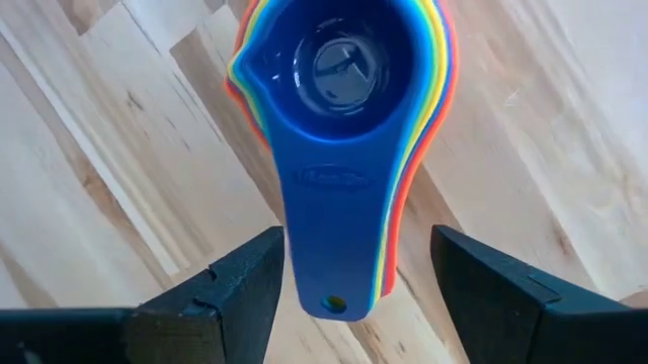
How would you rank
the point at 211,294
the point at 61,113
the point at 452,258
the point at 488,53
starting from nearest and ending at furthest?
the point at 211,294 → the point at 452,258 → the point at 488,53 → the point at 61,113

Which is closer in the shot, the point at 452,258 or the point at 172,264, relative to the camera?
the point at 452,258

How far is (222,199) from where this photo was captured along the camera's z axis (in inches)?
7.91

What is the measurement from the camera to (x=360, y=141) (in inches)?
4.04

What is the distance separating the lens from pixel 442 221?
0.18 metres

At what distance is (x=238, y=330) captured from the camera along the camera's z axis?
0.217 ft

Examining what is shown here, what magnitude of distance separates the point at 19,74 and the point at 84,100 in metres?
0.05

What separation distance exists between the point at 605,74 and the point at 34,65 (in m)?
0.33

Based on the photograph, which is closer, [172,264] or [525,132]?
[525,132]

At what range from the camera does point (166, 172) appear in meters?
0.20

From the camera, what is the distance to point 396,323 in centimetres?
19.7

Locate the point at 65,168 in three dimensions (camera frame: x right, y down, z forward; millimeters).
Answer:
(-176, -9, 216)

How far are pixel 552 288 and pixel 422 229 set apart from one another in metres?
0.12

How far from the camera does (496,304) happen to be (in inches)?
2.81

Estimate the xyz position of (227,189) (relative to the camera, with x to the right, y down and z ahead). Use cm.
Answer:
(-6.2, 0.4, 19.9)

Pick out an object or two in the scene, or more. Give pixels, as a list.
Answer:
- cups (339, 131)

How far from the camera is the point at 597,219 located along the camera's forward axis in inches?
6.63

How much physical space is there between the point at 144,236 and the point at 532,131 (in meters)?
0.24
